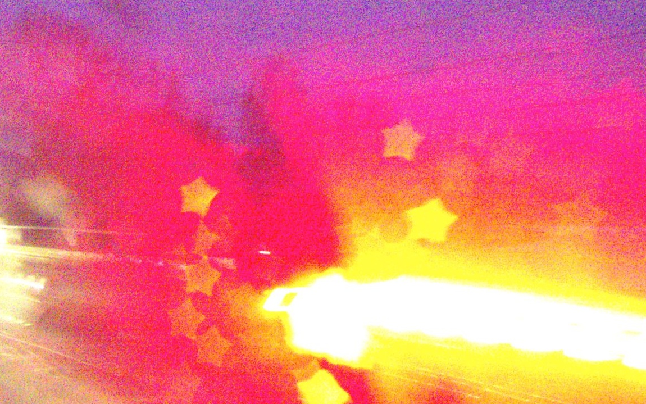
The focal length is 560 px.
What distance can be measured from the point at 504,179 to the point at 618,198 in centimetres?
39

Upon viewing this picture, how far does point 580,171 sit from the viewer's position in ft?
7.59

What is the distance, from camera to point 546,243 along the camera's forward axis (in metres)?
2.21

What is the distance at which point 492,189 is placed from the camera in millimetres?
2375

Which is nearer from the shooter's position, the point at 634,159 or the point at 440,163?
the point at 634,159

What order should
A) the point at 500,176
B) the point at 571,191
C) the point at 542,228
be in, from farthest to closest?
the point at 542,228 > the point at 500,176 > the point at 571,191

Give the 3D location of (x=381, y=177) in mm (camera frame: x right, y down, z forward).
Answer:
(316, -134, 3240)

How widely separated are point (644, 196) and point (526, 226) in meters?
0.40

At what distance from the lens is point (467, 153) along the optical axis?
2491 millimetres

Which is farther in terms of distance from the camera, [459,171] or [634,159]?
[459,171]

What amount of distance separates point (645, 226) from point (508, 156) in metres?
0.55

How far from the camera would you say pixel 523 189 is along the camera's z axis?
2.38 meters

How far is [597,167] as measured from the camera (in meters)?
2.32

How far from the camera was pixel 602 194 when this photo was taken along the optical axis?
221cm

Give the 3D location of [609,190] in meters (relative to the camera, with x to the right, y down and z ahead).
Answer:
(1.04, -0.04, 2.26)

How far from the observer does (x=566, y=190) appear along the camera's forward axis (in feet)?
7.49

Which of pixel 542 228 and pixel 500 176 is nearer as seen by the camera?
pixel 500 176

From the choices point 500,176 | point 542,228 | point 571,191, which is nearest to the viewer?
point 571,191

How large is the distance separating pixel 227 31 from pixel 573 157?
140 centimetres

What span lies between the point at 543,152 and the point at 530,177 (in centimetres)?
12

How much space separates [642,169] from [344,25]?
4.76 ft

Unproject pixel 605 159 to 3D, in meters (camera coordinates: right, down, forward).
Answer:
(1.04, -0.16, 2.28)

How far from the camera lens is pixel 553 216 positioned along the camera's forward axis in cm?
231
